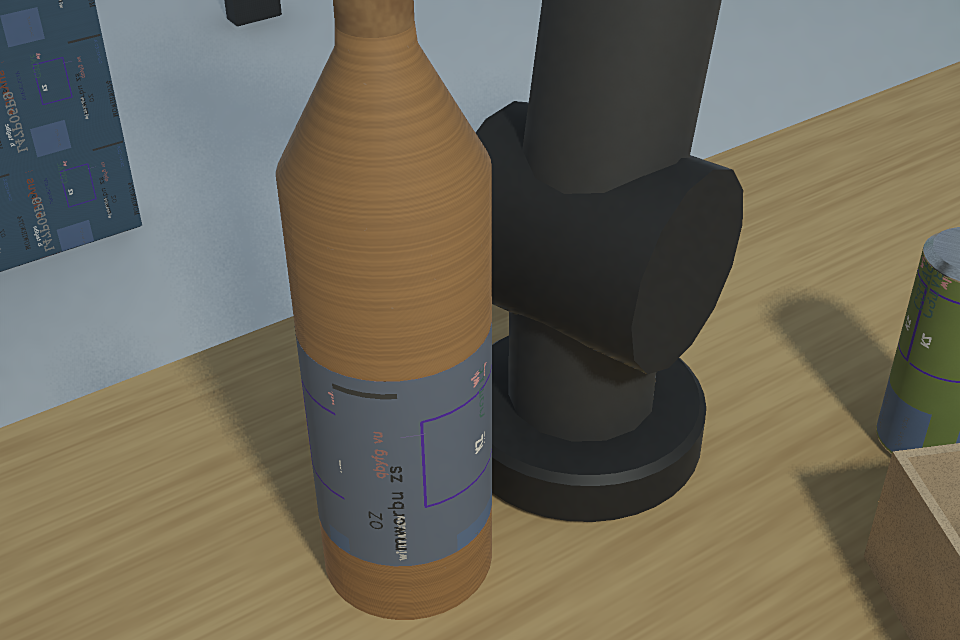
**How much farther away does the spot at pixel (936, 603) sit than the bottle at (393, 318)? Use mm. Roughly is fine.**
About 72 mm

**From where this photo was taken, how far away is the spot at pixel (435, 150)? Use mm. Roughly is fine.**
About 453 mm

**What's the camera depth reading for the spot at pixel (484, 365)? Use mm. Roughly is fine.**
About 526 mm

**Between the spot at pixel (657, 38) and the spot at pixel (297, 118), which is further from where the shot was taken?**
The spot at pixel (297, 118)

